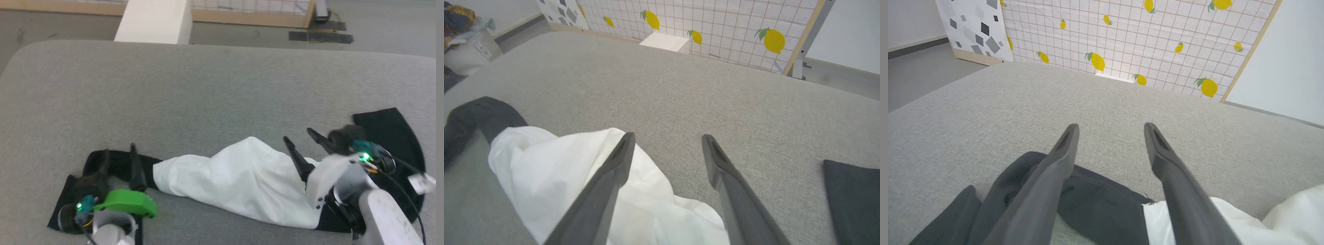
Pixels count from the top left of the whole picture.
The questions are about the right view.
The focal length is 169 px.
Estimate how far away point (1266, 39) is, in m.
0.76
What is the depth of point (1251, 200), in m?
0.18
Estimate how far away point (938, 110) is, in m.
0.27
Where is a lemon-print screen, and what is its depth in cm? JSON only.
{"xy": [1126, 34], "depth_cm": 77.7}
